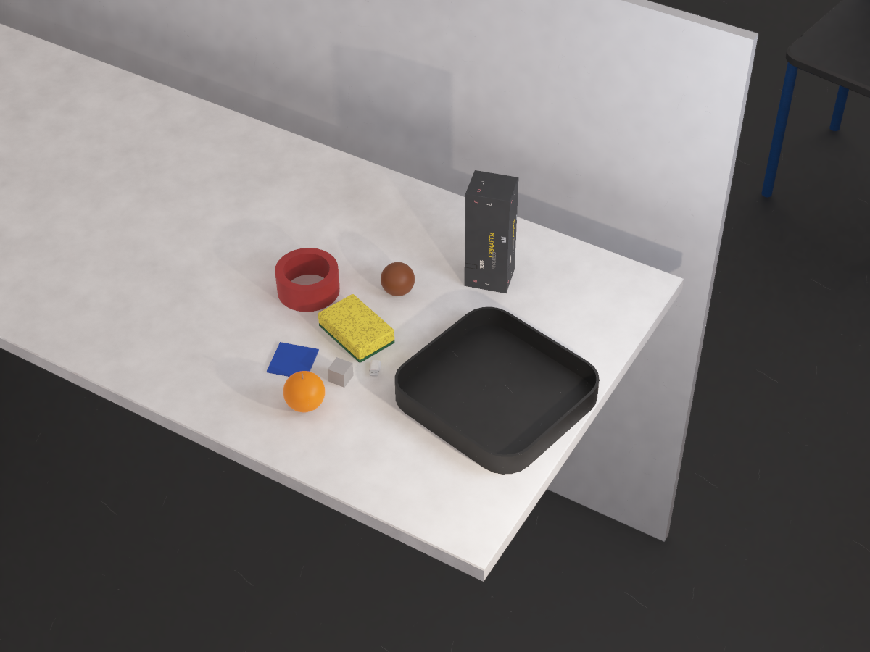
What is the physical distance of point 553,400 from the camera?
2192 millimetres

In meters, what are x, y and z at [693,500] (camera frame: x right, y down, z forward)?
(0.573, 0.387, 3.160)

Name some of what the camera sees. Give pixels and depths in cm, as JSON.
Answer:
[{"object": "plug", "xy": [374, 368], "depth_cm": 223.5}, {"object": "sponge", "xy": [356, 328], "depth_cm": 226.8}]

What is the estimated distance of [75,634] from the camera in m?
2.927

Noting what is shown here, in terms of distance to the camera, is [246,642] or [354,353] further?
[246,642]

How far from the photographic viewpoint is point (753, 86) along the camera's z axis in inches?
167.41

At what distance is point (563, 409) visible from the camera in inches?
85.75

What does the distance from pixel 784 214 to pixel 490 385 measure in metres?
1.877

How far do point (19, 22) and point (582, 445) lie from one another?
1.533 metres

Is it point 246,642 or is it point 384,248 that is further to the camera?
point 246,642

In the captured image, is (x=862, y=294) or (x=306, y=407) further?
(x=862, y=294)

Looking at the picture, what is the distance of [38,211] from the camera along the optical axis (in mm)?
2522

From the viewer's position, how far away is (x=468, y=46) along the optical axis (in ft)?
8.145

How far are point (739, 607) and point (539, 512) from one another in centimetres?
47.3

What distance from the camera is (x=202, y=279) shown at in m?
2.393

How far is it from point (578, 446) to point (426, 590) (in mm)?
442

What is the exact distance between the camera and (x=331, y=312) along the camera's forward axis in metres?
2.294

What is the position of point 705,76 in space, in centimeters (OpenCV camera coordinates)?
(42.9, -39.6, 226.2)
